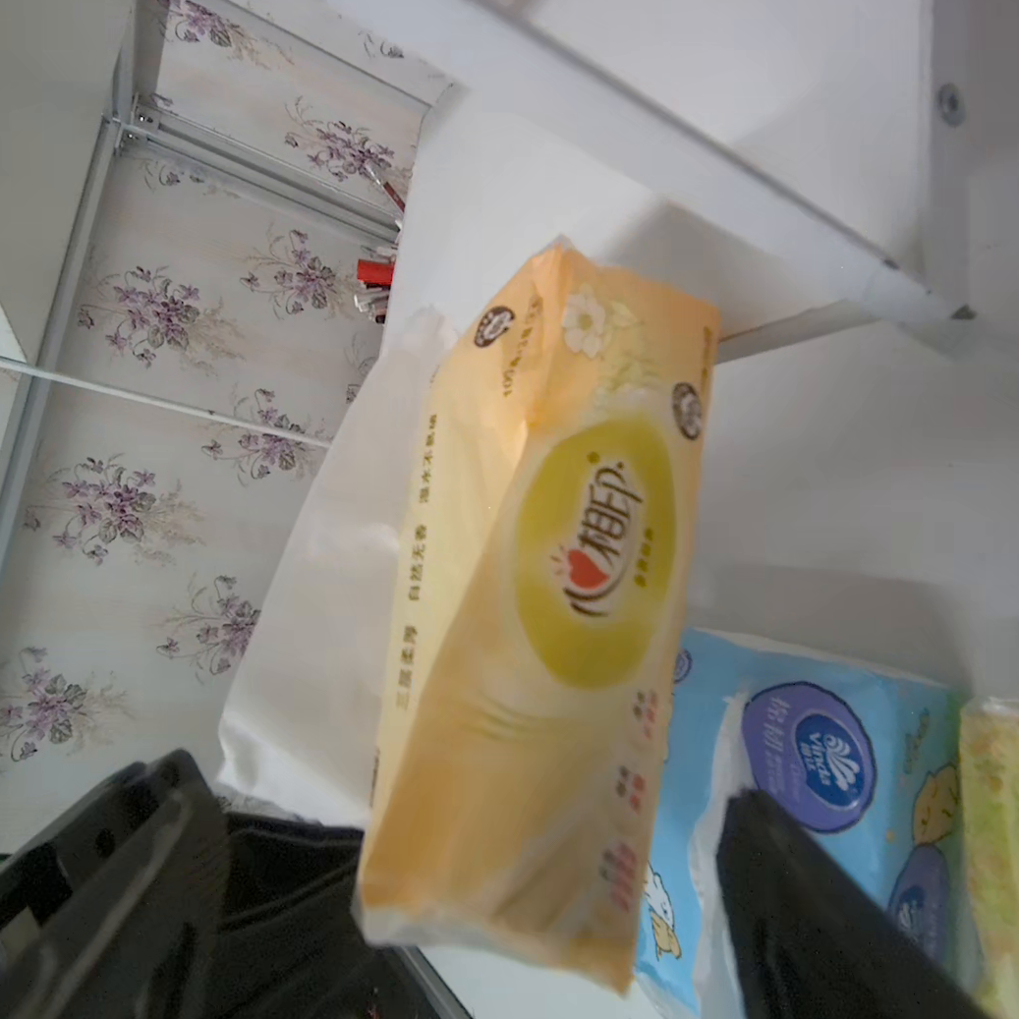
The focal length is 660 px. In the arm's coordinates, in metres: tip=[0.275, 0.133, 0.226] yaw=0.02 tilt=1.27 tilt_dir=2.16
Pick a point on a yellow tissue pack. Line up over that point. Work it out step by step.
Yellow tissue pack: at (545, 535)
Where the gripper would land: (567, 824)
Error right in the image ~ 0.005 m (measured in the arm's xy plane; from this camera angle, the point appears left of the landing spot)
Error up in the image ~ 0.042 m
Image right, in the arm's axes = (cos(yaw), sin(yaw)) = (cos(0.02), sin(0.02)) = (1.000, 0.020)
Image up, in the arm's axes = (-sin(yaw), cos(yaw)) = (-0.020, 1.000)
Move = error right * image right + error up * image up = 0.005 * (1.000, 0.020) + 0.042 * (-0.020, 1.000) = (0.004, 0.042) m
Goal = tip + move = (0.275, 0.133) + (0.004, 0.042) = (0.279, 0.175) m
Distance to move = sqrt(0.004**2 + 0.042**2) = 0.042 m
Lined up before moving (within 0.02 m)? 0.042 >= 0.02, so no
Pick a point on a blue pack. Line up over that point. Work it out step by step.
Blue pack: at (795, 723)
Where the gripper would land: (567, 824)
Error right in the image ~ -0.058 m (measured in the arm's xy plane; from this camera angle, the point appears right of the landing spot)
Error up in the image ~ 0.027 m
Image right, in the arm's axes = (cos(yaw), sin(yaw)) = (cos(0.02), sin(0.02)) = (1.000, 0.020)
Image up, in the arm's axes = (-sin(yaw), cos(yaw)) = (-0.020, 1.000)
Move = error right * image right + error up * image up = -0.058 * (1.000, 0.020) + 0.027 * (-0.020, 1.000) = (-0.059, 0.026) m
Goal = tip + move = (0.275, 0.133) + (-0.059, 0.026) = (0.216, 0.159) m
Distance to move = sqrt((-0.059)**2 + 0.026**2) = 0.064 m
Lined up before moving (within 0.02 m)? 0.064 >= 0.02, so no
